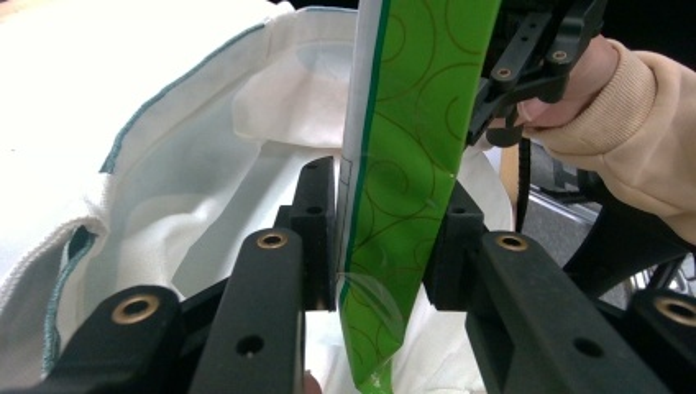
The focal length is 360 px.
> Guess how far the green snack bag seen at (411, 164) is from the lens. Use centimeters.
7.8 cm
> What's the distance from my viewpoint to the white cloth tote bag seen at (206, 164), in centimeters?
22.7 cm
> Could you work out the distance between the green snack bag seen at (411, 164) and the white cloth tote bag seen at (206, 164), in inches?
7.2 in
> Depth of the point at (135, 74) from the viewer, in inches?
13.3 in
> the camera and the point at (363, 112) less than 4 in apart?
yes
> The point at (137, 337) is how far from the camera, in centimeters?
5.3 cm
